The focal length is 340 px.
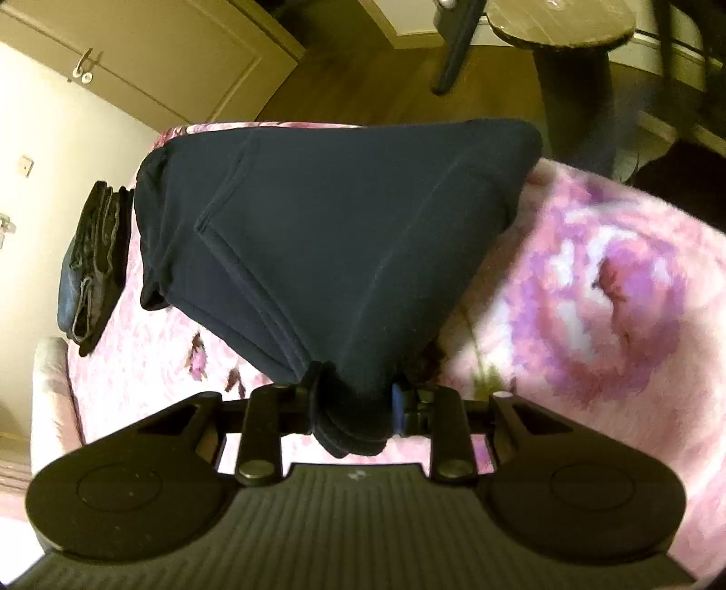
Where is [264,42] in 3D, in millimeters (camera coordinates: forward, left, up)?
(1405, 491, 1297)

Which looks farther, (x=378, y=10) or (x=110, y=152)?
(x=110, y=152)

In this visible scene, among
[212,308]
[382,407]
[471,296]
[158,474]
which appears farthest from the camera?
[212,308]

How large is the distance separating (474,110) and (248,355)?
0.975 meters

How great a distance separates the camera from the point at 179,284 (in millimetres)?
324

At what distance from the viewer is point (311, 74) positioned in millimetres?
1457

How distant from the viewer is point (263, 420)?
0.081m

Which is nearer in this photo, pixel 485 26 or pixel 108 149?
pixel 485 26

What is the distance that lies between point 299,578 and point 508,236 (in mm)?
177

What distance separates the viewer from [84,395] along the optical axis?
594 mm

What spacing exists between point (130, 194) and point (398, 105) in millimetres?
889

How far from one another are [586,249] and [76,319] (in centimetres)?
80.5

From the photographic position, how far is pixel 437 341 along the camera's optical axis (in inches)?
7.00

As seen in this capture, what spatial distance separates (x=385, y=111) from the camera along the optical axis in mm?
1075

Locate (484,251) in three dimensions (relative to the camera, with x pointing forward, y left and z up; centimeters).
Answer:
(14.3, -5.6, 1.6)

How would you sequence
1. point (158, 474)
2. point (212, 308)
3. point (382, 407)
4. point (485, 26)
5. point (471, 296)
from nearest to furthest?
point (158, 474), point (382, 407), point (471, 296), point (212, 308), point (485, 26)

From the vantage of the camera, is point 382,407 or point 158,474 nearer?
point 158,474

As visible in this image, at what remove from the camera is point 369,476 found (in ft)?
0.196

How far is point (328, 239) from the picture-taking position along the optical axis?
20.6 centimetres

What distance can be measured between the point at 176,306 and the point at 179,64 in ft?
5.023

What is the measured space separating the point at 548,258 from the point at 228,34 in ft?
6.001

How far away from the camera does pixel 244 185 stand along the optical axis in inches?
10.81

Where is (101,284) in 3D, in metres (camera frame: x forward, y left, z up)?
(0.524, 0.495, 0.009)
